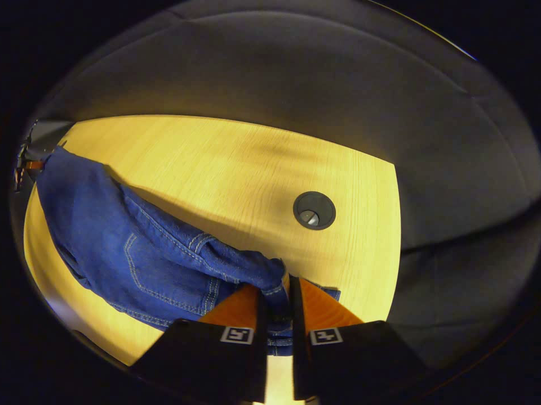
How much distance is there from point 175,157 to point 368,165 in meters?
0.283

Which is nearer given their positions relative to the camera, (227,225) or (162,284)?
(162,284)

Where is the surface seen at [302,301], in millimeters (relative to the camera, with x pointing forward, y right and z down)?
(94, 19, 68)

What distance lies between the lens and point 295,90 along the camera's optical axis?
174 millimetres

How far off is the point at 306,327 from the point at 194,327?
0.053 meters

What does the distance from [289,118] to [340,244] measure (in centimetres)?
20.1

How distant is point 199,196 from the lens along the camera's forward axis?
20.9 centimetres

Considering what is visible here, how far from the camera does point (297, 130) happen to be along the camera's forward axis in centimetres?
25.3

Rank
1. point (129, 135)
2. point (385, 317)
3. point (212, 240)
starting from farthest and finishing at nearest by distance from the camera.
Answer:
point (129, 135)
point (385, 317)
point (212, 240)

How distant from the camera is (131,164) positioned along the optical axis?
22.5cm

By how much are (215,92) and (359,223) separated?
0.903 feet

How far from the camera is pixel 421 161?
0.199 metres

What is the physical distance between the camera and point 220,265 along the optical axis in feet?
0.385

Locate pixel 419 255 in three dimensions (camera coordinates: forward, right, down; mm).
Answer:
(346, 395, 155)

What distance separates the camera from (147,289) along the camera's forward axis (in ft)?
0.432

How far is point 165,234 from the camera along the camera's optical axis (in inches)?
5.36

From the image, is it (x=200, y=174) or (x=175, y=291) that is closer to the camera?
(x=175, y=291)

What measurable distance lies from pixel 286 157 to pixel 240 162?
61 millimetres

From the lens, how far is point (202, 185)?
214 millimetres

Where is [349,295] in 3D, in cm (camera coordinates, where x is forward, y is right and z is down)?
(17.5, 9.3, 12.4)

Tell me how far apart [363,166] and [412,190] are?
12.8 centimetres

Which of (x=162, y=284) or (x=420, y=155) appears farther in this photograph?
(x=420, y=155)

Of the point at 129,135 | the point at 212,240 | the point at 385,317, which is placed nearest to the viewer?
the point at 212,240
